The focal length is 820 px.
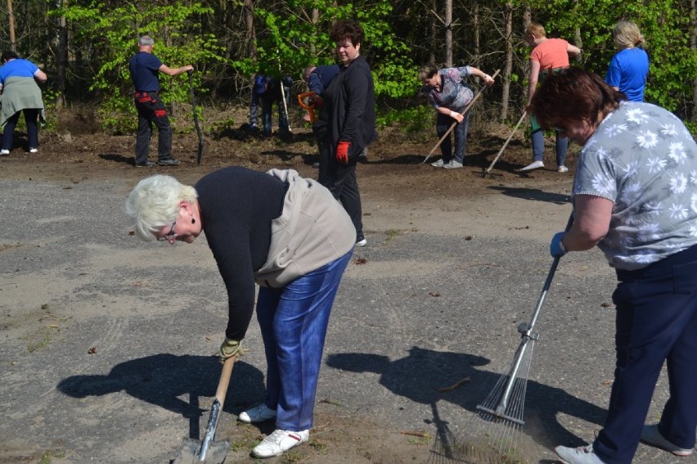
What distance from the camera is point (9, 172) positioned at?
1245 cm

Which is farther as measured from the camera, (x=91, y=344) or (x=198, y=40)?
(x=198, y=40)

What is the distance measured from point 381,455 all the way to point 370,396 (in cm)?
64

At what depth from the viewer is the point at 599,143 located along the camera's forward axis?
3.25 meters

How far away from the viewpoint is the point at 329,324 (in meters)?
5.73

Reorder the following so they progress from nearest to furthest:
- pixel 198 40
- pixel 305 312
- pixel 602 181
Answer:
pixel 602 181 → pixel 305 312 → pixel 198 40

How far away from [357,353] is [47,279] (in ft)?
10.5

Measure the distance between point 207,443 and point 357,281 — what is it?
10.6 ft

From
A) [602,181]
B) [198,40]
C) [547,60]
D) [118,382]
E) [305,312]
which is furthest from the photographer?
[198,40]

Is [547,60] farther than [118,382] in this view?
Yes

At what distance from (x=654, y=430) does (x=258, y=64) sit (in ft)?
38.6

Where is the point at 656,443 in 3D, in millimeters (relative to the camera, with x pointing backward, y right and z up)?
(-3934, 1478, -1013)

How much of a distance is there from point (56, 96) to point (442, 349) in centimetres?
1491

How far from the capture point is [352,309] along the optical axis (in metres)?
6.06

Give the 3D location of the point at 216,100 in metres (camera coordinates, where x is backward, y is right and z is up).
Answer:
(-20.08, -3.24, 3.23)

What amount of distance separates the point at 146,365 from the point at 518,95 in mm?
13304

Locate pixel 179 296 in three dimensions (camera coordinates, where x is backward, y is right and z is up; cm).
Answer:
(-648, -133, -51)

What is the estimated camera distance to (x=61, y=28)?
18.5 metres

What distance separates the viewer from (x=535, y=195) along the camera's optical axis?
386 inches

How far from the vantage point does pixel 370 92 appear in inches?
283

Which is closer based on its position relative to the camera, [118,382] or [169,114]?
[118,382]

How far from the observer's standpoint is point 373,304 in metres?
6.17

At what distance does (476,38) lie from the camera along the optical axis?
16.5m
